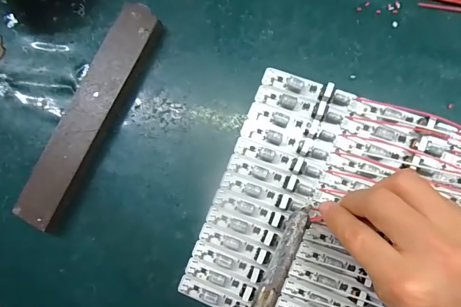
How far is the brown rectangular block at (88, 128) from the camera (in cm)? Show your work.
Edges: (145, 5), (29, 224)
Actual size ≈ 20.7 cm
Apparent size = √((145 − 29)² + (224 − 5)²) = 248 px
Focal length ≈ 340 px
Depth = focal length × actual size ÷ apparent size = 340 × 20.7 ÷ 248 = 28.4 cm
